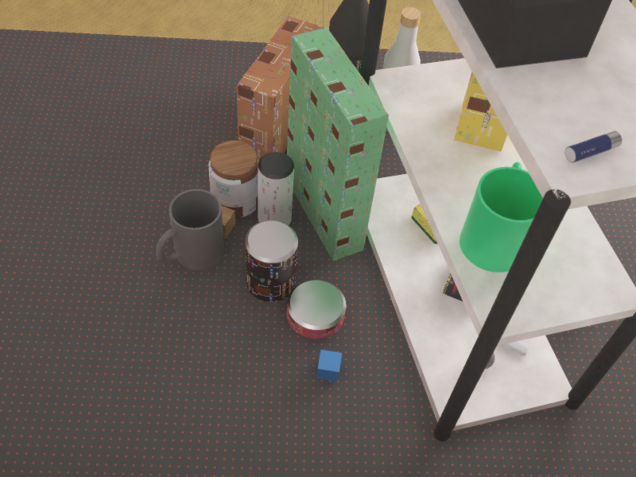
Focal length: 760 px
Operator: Measure how far the can seen at 316,309 and the jar seen at 234,176 are from each other. Report lengths in cm.
Robot: Roughly 23.4 cm.
Operator: Measure how far the mug seen at 492,230 and the box seen at 333,141 are from each other. Report lengths in cm.
Robot: Roughly 28.6 cm.
Operator: Measure how far point 327,56 and point 288,316 are from each other. Report lengths in cm.
Robot: Roughly 36.8 cm.
